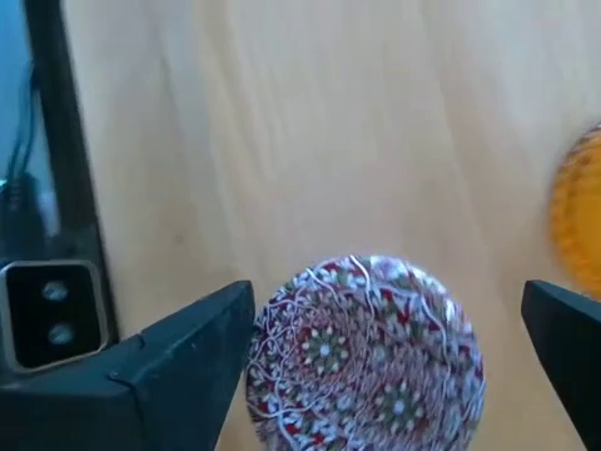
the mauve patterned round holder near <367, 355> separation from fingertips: 1.8 cm.
